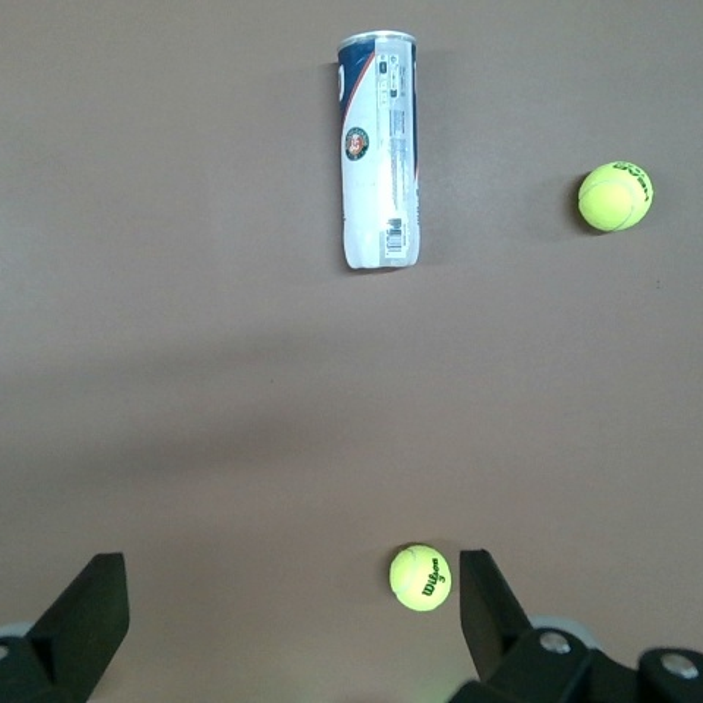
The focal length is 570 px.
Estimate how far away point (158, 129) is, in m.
0.585
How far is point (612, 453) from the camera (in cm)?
64.5
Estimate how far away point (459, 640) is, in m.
0.688
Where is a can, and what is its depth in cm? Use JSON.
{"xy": [375, 59], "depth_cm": 50.6}
